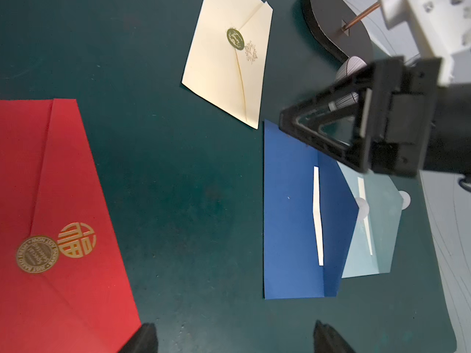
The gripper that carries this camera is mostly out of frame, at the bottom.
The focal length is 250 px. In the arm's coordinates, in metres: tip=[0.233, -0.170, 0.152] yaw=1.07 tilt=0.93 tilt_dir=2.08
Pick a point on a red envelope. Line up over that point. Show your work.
Red envelope: pixel (2, 215)
Going straight down, the gripper lands at: (139, 304)
Error right in the image ≈ -0.098 m
Error up in the image ≈ 0.060 m
Image right, in the arm's axes = (cos(yaw), sin(yaw)) = (cos(1.07), sin(1.07)) = (0.480, 0.877)
Image up, in the arm's axes = (-sin(yaw), cos(yaw)) = (-0.877, 0.480)
Move = error right × image right + error up × image up = -0.098 × (0.480, 0.877) + 0.060 × (-0.877, 0.480) = (-0.100, -0.057) m
New position = tip + move = (0.233, -0.170) + (-0.100, -0.057) = (0.133, -0.227) m
Length of the move = √((-0.100)² + (-0.057)²) = 0.115 m
Lined up before the move (within 0.02 m)? 0.115 ≥ 0.02, so no
